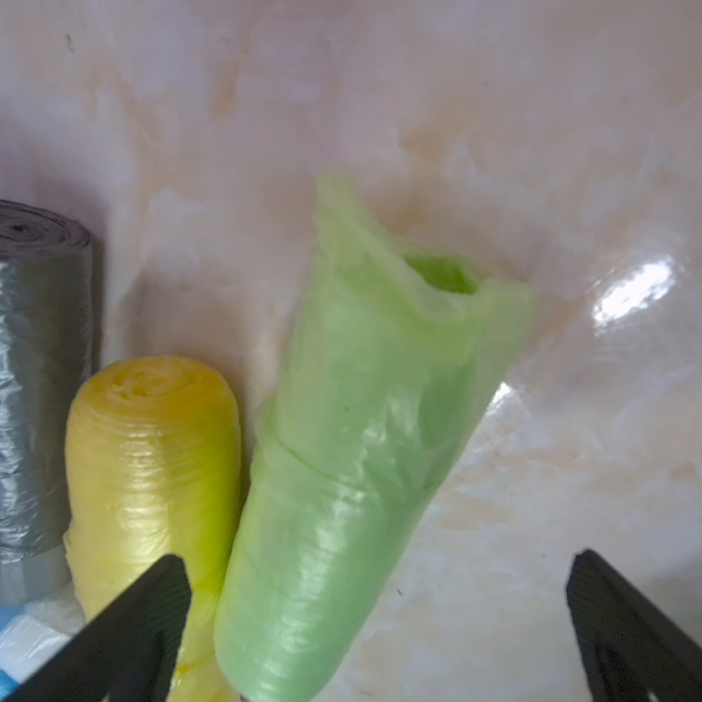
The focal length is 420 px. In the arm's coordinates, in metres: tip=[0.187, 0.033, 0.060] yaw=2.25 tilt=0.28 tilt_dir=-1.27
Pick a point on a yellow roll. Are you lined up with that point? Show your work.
Yellow roll: pixel (154, 412)
Where the gripper would land: (380, 551)
Offset right in the picture ≈ -0.066 m
Offset up in the picture ≈ 0.023 m
Picture right, in the arm's axes = (cos(yaw), sin(yaw)) = (cos(2.25), sin(2.25)) = (-0.628, 0.778)
Picture up, in the arm's axes = (-sin(yaw), cos(yaw)) = (-0.778, -0.628)
Move = offset right * picture right + offset up * picture up = -0.066 * (-0.628, 0.778) + 0.023 * (-0.778, -0.628) = (0.024, -0.066) m
New position = tip + move = (0.187, 0.033) + (0.024, -0.066) = (0.211, -0.033) m
Length of the move = sqrt(0.024^2 + (-0.066)^2) = 0.070 m
Lined up (within 0.02 m)? 0.070 >= 0.02, so no
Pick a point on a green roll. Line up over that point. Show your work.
Green roll: pixel (406, 340)
Where the gripper would land: (380, 551)
Offset right in the picture ≈ 0.006 m
Offset up in the picture ≈ 0.053 m
Picture right, in the arm's axes = (cos(yaw), sin(yaw)) = (cos(2.25), sin(2.25)) = (-0.628, 0.778)
Picture up, in the arm's axes = (-sin(yaw), cos(yaw)) = (-0.778, -0.628)
Move = offset right * picture right + offset up * picture up = 0.006 * (-0.628, 0.778) + 0.053 * (-0.778, -0.628) = (-0.045, -0.029) m
New position = tip + move = (0.187, 0.033) + (-0.045, -0.029) = (0.142, 0.004) m
Length of the move = sqrt((-0.045)^2 + (-0.029)^2) = 0.054 m
Already lined up (within 0.02 m)? 0.054 >= 0.02, so no
